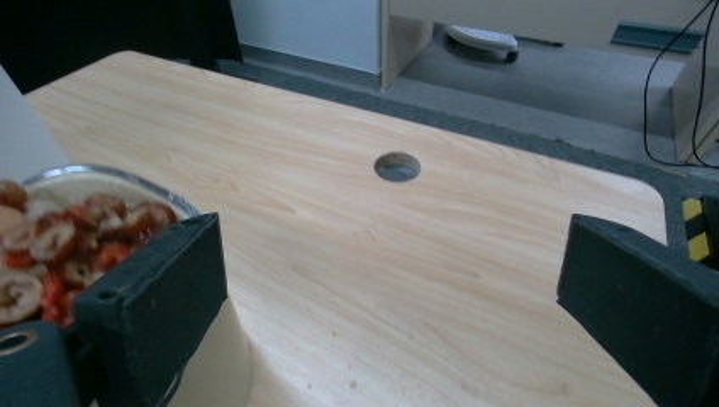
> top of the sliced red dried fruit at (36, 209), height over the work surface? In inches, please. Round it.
5
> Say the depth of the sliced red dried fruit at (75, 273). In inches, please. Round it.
6
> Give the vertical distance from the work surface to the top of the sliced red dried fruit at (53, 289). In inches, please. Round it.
5
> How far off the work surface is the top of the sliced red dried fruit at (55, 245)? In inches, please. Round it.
5
